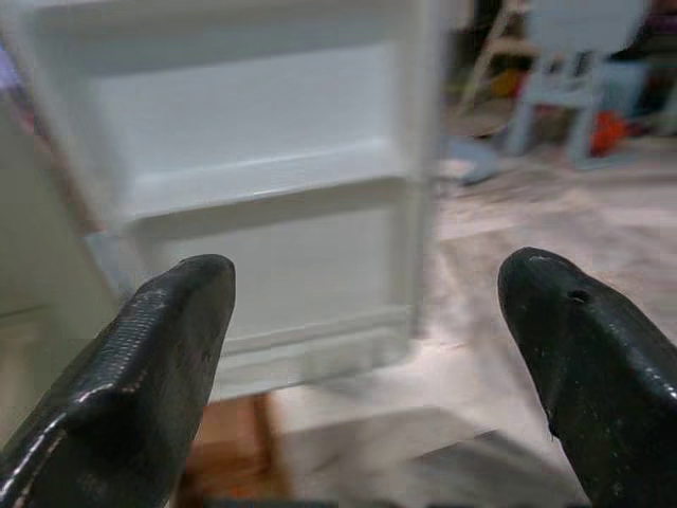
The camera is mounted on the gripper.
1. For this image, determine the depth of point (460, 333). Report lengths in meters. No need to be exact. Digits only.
1.09
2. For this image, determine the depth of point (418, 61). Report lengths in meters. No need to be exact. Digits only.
0.41
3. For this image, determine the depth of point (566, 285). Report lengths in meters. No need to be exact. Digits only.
0.08
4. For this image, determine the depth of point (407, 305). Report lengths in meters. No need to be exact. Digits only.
0.61
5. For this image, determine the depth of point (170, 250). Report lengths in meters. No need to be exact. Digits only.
0.48
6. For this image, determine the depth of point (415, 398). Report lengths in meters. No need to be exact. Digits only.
0.95
